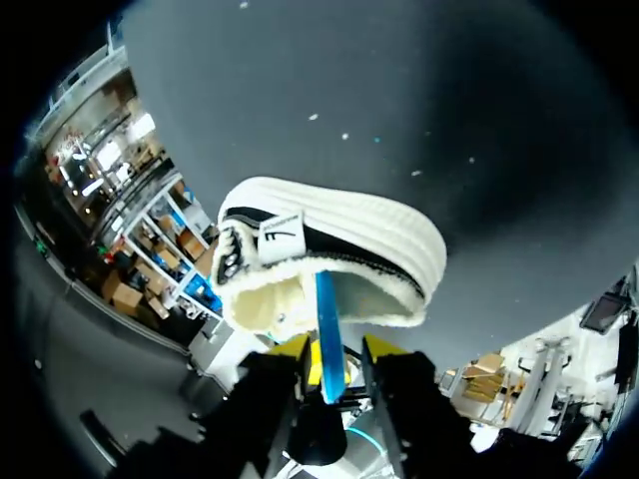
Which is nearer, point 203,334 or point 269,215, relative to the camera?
point 269,215

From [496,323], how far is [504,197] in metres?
0.129

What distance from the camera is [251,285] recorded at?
127 mm

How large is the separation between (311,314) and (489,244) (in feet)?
0.477

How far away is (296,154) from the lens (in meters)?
0.135

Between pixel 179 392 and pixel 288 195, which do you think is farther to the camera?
pixel 179 392

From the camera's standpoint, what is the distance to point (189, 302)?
293.8 cm

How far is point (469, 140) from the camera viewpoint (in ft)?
0.209

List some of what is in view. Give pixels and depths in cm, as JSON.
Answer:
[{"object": "shoe", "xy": [329, 235], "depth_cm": 12.3}, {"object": "insole", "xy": [326, 310], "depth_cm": 10.3}]

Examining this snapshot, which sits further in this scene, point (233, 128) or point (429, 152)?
point (233, 128)

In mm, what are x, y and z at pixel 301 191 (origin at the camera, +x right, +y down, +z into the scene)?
(-24, -49, 155)

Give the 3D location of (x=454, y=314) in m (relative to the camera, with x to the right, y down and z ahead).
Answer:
(0.116, 0.057, 0.169)

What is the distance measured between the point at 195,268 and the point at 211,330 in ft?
5.779

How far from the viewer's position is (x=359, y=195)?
0.130m

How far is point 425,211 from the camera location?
0.360 ft

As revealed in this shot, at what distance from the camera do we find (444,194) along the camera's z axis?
0.305 feet

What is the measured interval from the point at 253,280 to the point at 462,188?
131mm

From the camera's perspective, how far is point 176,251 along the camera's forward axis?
2.272m
